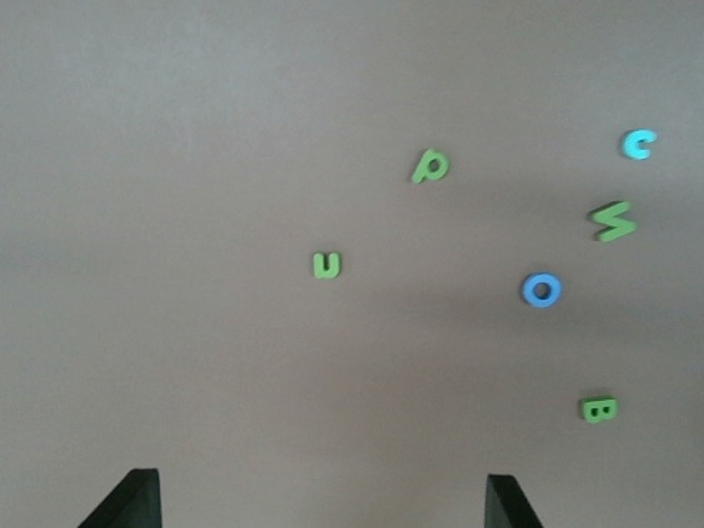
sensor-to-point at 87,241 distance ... 53.3 cm
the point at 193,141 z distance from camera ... 50.8 cm
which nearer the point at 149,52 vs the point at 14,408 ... the point at 149,52
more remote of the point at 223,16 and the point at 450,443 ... the point at 450,443
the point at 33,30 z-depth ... 49.2 cm
